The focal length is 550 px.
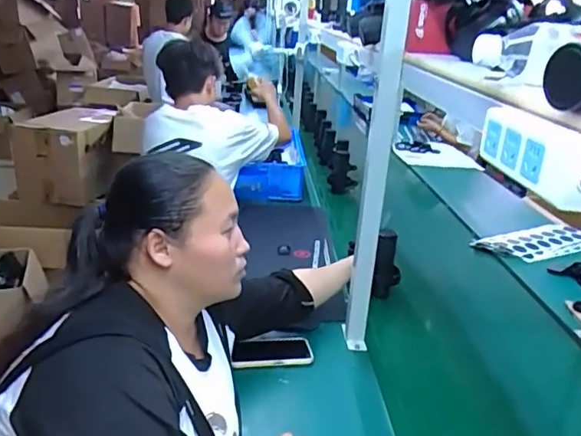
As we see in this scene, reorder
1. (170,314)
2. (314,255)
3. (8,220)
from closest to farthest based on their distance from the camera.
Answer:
(170,314) → (314,255) → (8,220)

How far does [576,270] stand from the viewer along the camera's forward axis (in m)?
1.637

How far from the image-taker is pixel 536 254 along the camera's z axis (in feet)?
5.791

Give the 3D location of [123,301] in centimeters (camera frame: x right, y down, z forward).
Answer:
(-23.0, 11.5, 74.9)

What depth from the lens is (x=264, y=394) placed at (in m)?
1.073

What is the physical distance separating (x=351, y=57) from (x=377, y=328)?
27.97 inches

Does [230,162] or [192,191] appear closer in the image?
[192,191]

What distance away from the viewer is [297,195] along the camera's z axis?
2.120 meters

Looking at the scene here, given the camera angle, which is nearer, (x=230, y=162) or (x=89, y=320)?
(x=89, y=320)

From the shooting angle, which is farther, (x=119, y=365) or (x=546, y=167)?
(x=119, y=365)

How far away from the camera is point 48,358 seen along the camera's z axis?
687 mm

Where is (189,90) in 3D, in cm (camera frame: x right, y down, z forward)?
(-38.3, -48.2, 209.5)

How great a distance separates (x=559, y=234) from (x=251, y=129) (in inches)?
43.58

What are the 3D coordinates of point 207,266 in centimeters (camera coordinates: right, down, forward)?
(-12.1, 7.0, 79.6)

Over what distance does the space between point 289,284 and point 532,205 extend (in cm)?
184.5

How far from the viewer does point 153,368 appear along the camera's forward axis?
678 millimetres

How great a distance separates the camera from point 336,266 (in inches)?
52.97

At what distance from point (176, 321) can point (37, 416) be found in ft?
0.826

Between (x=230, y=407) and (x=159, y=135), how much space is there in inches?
48.35

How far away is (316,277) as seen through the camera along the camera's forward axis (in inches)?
51.46

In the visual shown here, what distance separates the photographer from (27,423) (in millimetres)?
658

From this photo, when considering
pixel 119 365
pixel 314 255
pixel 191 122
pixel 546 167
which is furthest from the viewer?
pixel 191 122

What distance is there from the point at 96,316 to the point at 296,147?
1.950 meters
